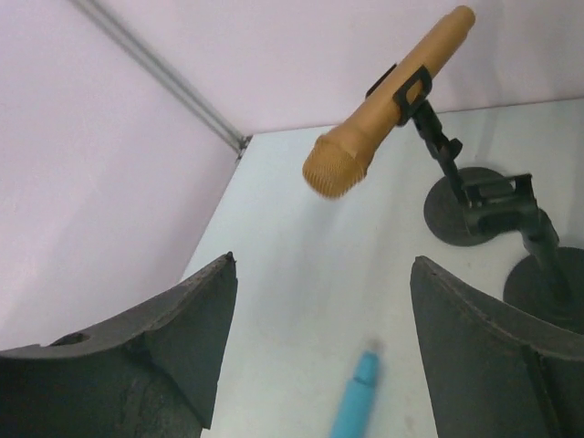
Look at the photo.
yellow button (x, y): No yellow button in this image
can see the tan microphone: Yes
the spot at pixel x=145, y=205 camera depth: 794 millimeters
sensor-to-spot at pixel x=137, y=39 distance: 740 millimeters
